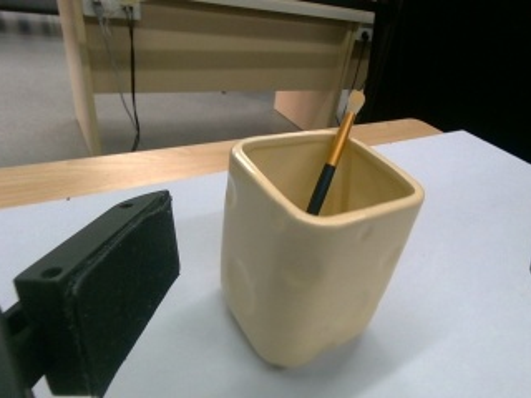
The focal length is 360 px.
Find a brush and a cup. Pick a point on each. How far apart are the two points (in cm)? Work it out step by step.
Brush: at (334, 153), depth ≈ 21.9 cm
Cup: at (314, 249), depth ≈ 15.3 cm
Gap across the image ≈ 5.0 cm
Depth gap = 21.9 - 15.3 = 6.6 cm
Straight-line distance = sqrt(gap across the image^2 + depth gap^2) = sqrt(5.0^2 + 6.6^2) = 8.3 cm
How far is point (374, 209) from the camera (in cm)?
16.2
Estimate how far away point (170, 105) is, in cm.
221.9
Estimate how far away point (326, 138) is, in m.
0.23
